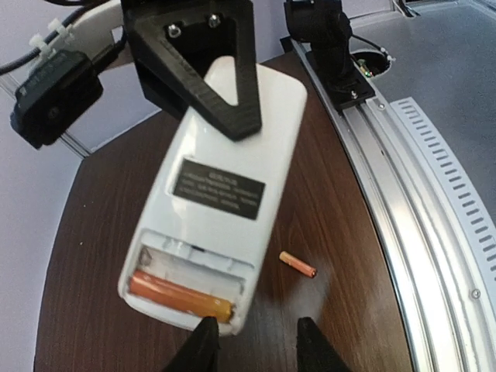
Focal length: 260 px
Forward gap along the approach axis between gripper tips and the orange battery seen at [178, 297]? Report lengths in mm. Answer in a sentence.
The fingertips would come level with the orange battery seen at [178, 297] after a forward move of 6 millimetres.
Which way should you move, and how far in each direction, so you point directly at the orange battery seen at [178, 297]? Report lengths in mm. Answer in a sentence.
In the wrist camera view, aligning the jaws with the orange battery seen at [178, 297] takes a move of 31 millimetres left and 10 millimetres up.
